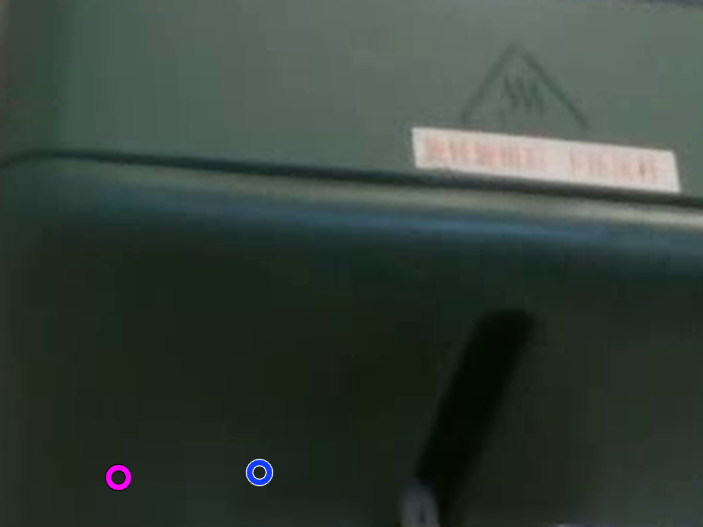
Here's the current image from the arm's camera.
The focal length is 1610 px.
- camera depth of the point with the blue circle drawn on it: 21.1cm.
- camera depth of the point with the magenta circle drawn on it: 21.1cm.
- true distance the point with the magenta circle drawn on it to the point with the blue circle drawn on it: 1.9cm.
